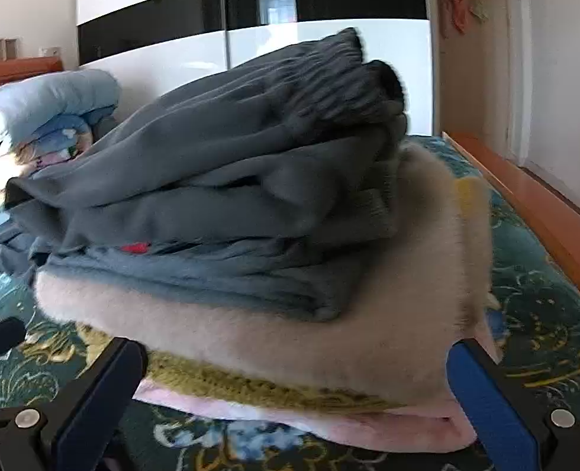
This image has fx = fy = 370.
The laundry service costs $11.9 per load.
Prompt: Need to know if the fluffy cream sweater near (293, 333) is further from the camera than point (500, 34).
Response: no

Prompt: Estimate how far from the lens point (115, 97) is. [centimetres]
Response: 152

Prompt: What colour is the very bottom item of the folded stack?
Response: It is pink.

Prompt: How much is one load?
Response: $11.9 per load

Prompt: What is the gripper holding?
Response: The gripper isn't holding anything.

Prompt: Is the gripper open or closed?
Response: The gripper is open.

Prompt: Distance from the fluffy cream sweater near (293, 333) to the pink garment near (397, 433)? [centimetres]
Response: 11

